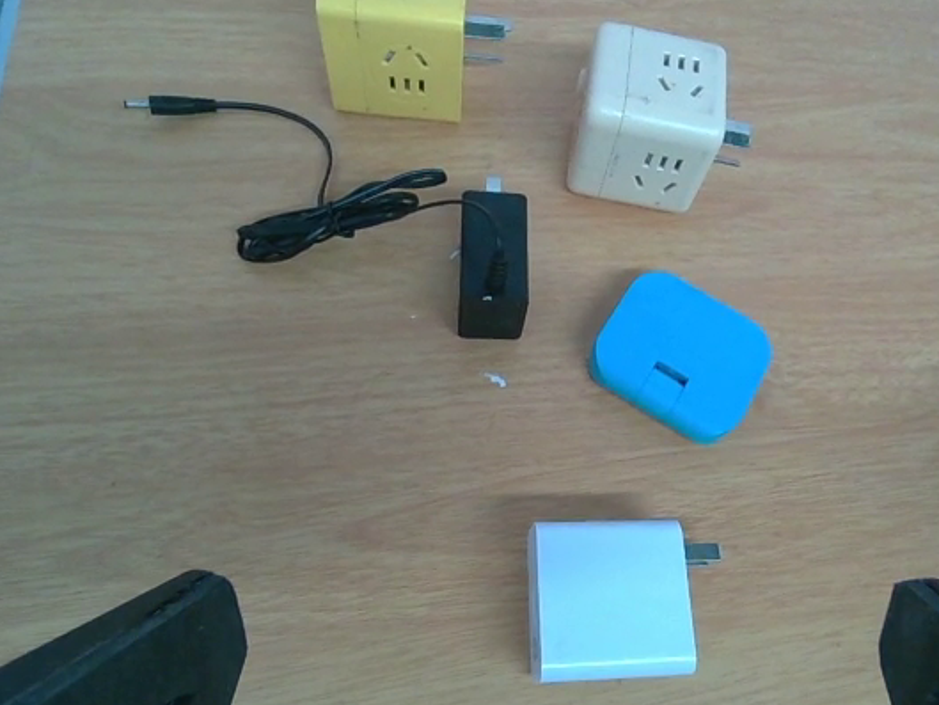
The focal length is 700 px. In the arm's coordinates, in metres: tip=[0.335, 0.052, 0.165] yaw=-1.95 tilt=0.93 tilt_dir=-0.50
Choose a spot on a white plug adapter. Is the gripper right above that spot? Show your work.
White plug adapter: at (654, 128)
Spot straight below the gripper: (492, 672)
Error right in the image ≈ 0.049 m
Error up in the image ≈ 0.197 m
Image right, in the arm's axes = (cos(yaw), sin(yaw)) = (cos(-1.95), sin(-1.95)) = (-0.370, -0.929)
Image up, in the arm's axes = (-sin(yaw), cos(yaw)) = (0.929, -0.370)
Move = error right × image right + error up × image up = 0.049 × (-0.370, -0.929) + 0.197 × (0.929, -0.370) = (0.165, -0.118) m
Target = tip + move = (0.335, 0.052) + (0.165, -0.118) = (0.500, -0.066) m
Length of the move = √(0.165² + (-0.118)²) = 0.203 m
Lined up (within 0.02 m)? 0.203 ≥ 0.02, so no
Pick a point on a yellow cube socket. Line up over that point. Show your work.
Yellow cube socket: at (396, 27)
Spot straight below the gripper: (492, 672)
Error right in the image ≈ -0.056 m
Error up in the image ≈ 0.233 m
Image right, in the arm's axes = (cos(yaw), sin(yaw)) = (cos(-1.95), sin(-1.95)) = (-0.370, -0.929)
Image up, in the arm's axes = (-sin(yaw), cos(yaw)) = (0.929, -0.370)
Move = error right × image right + error up × image up = -0.056 × (-0.370, -0.929) + 0.233 × (0.929, -0.370) = (0.237, -0.034) m
Target = tip + move = (0.335, 0.052) + (0.237, -0.034) = (0.572, 0.018) m
Length of the move = √(0.237² + (-0.034)²) = 0.239 m
Lined up to begin with (within 0.02 m)? 0.239 ≥ 0.02, so no
